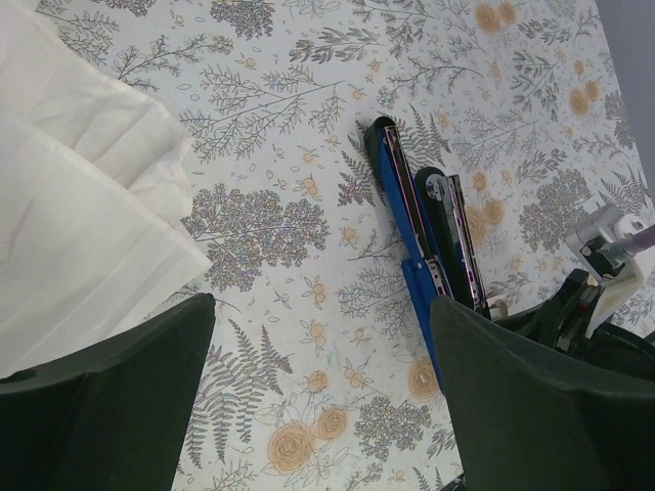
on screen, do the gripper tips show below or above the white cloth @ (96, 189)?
below
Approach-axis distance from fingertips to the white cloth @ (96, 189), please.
110 mm
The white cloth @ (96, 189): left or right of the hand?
left
